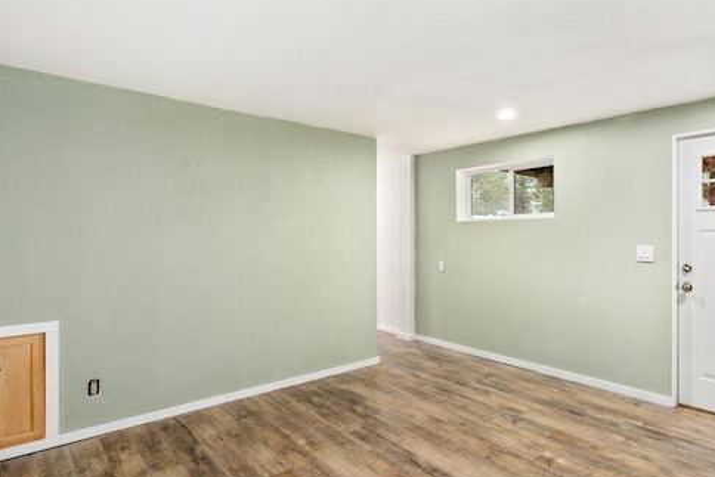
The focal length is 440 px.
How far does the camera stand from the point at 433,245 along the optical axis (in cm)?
536

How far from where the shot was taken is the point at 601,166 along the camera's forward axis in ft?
12.1

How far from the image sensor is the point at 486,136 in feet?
14.6

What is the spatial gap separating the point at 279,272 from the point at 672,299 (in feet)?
10.7

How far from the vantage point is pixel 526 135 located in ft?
14.1

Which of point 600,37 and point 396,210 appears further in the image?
point 396,210

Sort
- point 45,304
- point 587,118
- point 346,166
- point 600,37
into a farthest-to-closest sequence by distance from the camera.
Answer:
point 346,166
point 587,118
point 45,304
point 600,37

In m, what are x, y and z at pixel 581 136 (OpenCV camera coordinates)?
(2.05, -0.93, 3.83)

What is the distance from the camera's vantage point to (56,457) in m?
2.89

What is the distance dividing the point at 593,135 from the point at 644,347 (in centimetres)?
187

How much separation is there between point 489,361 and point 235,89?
3563 mm

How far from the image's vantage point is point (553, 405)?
3363mm

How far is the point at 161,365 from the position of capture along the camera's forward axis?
11.2 ft

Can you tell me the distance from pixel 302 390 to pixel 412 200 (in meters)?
2.74

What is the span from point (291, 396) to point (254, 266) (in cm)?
114

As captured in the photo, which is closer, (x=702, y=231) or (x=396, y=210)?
(x=702, y=231)

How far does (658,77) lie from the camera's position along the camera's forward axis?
266 centimetres

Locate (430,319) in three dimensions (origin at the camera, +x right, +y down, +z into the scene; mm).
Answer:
(921, 1003, 5399)

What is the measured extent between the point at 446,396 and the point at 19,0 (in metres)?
3.59

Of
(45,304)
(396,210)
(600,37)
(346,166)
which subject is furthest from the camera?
(396,210)

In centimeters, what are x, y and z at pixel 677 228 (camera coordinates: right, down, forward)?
(251, -8, 323)

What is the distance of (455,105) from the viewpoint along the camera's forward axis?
3403 millimetres
